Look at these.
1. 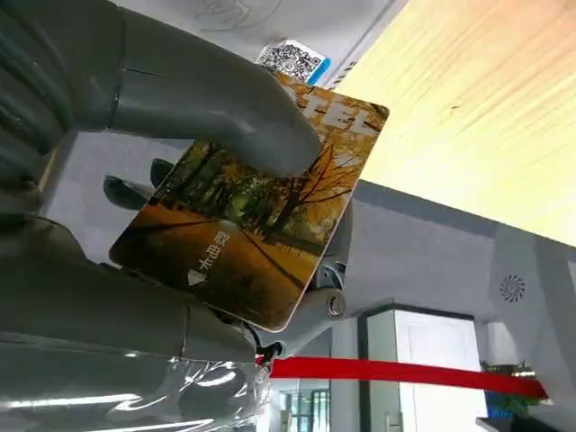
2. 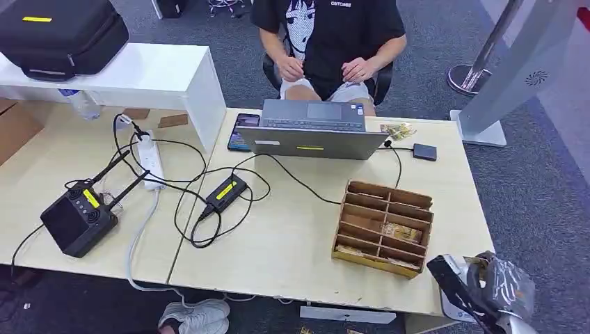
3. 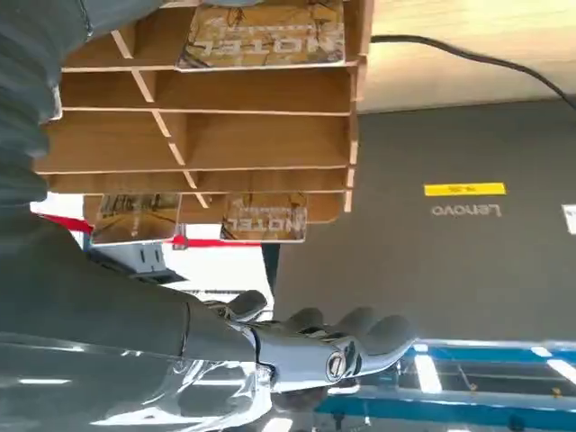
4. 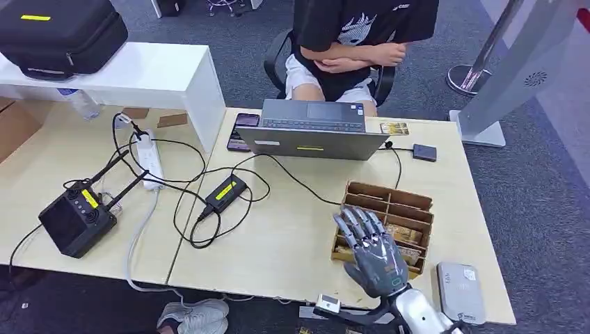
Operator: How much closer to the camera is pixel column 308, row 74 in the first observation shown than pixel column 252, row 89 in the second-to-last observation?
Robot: 60 mm
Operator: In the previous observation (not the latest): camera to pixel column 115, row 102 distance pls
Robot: 214 mm
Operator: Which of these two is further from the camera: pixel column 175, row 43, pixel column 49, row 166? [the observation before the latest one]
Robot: pixel column 49, row 166
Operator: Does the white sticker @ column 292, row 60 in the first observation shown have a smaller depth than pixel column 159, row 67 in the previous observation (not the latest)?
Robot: yes
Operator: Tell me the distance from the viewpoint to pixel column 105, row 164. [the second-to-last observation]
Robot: 253 mm
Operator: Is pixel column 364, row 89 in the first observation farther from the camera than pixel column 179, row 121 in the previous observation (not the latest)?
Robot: no
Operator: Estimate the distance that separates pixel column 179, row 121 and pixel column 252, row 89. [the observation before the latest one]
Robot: 59 mm
